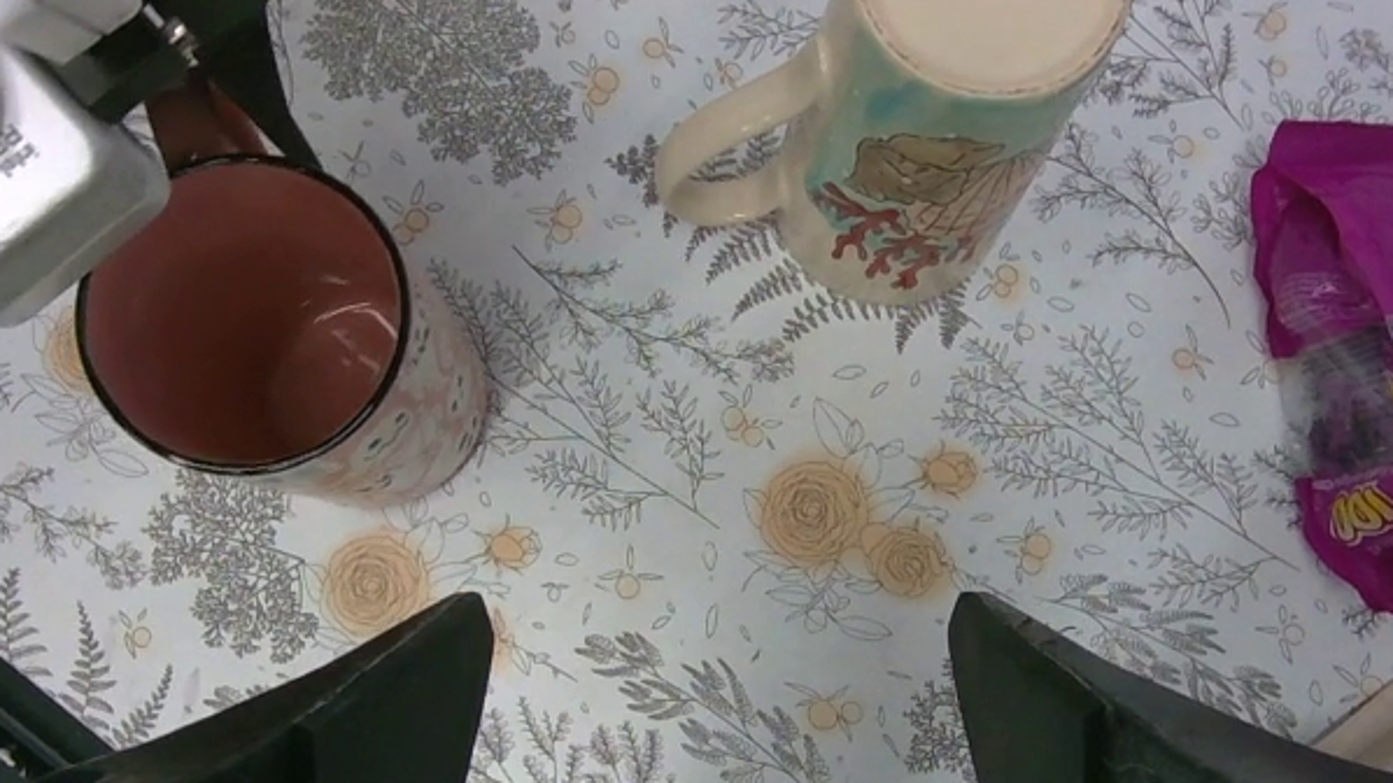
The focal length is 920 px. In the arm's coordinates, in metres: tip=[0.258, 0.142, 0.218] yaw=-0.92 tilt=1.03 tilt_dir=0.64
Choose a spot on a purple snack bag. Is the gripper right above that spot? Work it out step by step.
Purple snack bag: pixel (1368, 376)
Where the gripper would land: (715, 635)
Gap right in the picture ≈ 0.226 m
Gap up in the picture ≈ 0.083 m
Picture right, in the arm's axes = (cos(yaw), sin(yaw)) = (cos(-0.92), sin(-0.92)) = (0.606, -0.796)
Picture up, in the arm's axes = (-sin(yaw), cos(yaw)) = (0.796, 0.606)
Move = gap right * picture right + gap up * picture up = 0.226 * (0.606, -0.796) + 0.083 * (0.796, 0.606) = (0.203, -0.130) m
Target = tip + move = (0.258, 0.142) + (0.203, -0.130) = (0.461, 0.012) m
Distance to move = sqrt(0.203^2 + (-0.130)^2) = 0.241 m
Lined up (within 0.02 m)? 0.241 >= 0.02, so no
